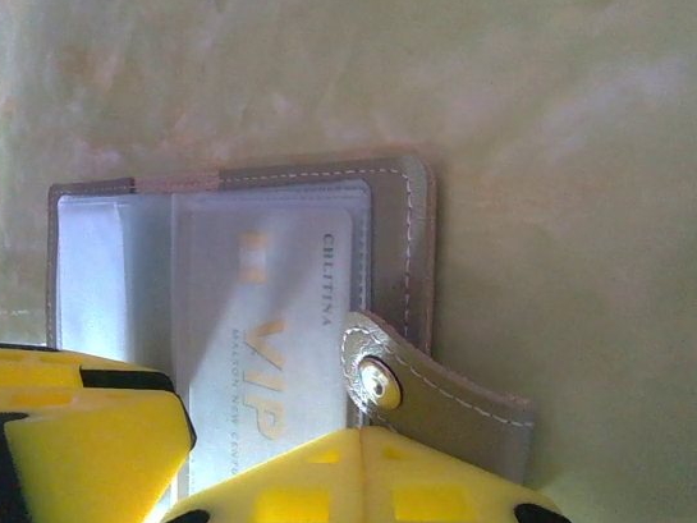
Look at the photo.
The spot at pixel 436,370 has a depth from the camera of 82 mm.
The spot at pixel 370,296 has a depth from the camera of 93 mm.
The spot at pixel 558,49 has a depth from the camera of 76 mm.
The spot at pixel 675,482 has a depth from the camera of 68 mm.
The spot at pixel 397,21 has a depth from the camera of 95 mm.
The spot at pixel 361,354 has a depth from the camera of 91 mm.
